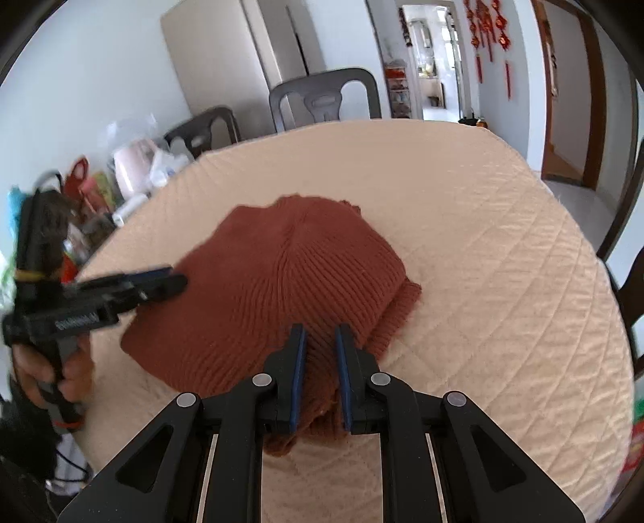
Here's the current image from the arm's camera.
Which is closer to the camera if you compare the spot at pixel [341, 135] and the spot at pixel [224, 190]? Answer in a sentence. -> That would be the spot at pixel [224, 190].
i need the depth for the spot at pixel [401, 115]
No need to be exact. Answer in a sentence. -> Its depth is about 2709mm.
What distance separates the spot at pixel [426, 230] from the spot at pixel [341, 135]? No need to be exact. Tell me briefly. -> About 413mm.
